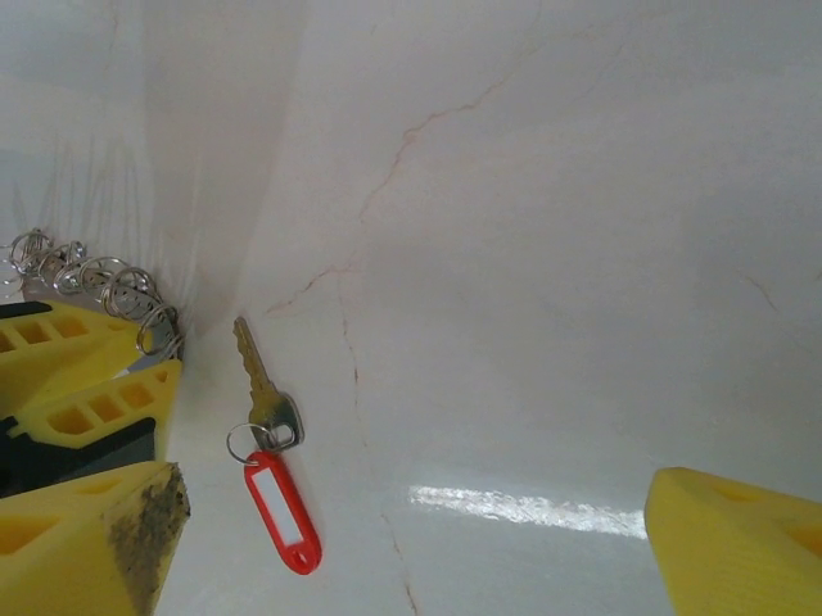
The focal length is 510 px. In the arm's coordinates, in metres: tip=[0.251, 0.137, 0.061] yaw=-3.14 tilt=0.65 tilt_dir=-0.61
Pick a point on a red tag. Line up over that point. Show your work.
Red tag: pixel (270, 481)
Going straight down, the gripper lands at: (514, 414)
Offset right in the picture ~ -0.094 m
Offset up in the picture ~ -0.042 m
Picture right, in the arm's axes = (cos(yaw), sin(yaw)) = (cos(-3.14), sin(-3.14)) = (-1.000, -0.002)
Picture up, in the arm's axes = (-sin(yaw), cos(yaw)) = (0.002, -1.000)
Move = offset right * picture right + offset up * picture up = -0.094 * (-1.000, -0.002) + (-0.042) * (0.002, -1.000) = (0.094, 0.042) m
Target = tip + move = (0.251, 0.137) + (0.094, 0.042) = (0.345, 0.179) m
Distance to move = sqrt(0.094**2 + 0.042**2) = 0.103 m
Lined up already (within 0.02 m)? 0.103 >= 0.02, so no
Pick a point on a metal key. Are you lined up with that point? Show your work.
Metal key: pixel (275, 411)
Going straight down, the gripper lands at: (514, 414)
Offset right in the picture ~ -0.091 m
Offset up in the picture ~ -0.015 m
Picture right, in the arm's axes = (cos(yaw), sin(yaw)) = (cos(-3.14), sin(-3.14)) = (-1.000, -0.002)
Picture up, in the arm's axes = (-sin(yaw), cos(yaw)) = (0.002, -1.000)
Move = offset right * picture right + offset up * picture up = -0.091 * (-1.000, -0.002) + (-0.015) * (0.002, -1.000) = (0.091, 0.015) m
Target = tip + move = (0.251, 0.137) + (0.091, 0.015) = (0.342, 0.152) m
Distance to move = sqrt(0.091**2 + 0.015**2) = 0.092 m
Lined up (within 0.02 m)? 0.092 >= 0.02, so no
